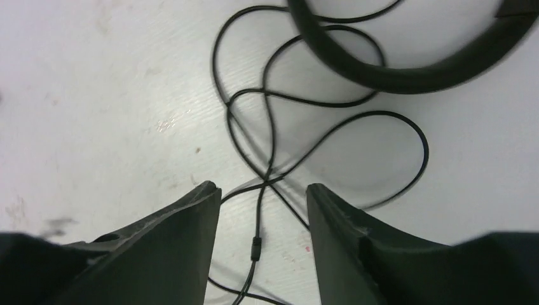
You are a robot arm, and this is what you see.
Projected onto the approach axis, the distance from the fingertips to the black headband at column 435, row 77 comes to 63 millimetres.
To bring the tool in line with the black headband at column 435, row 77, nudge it right.
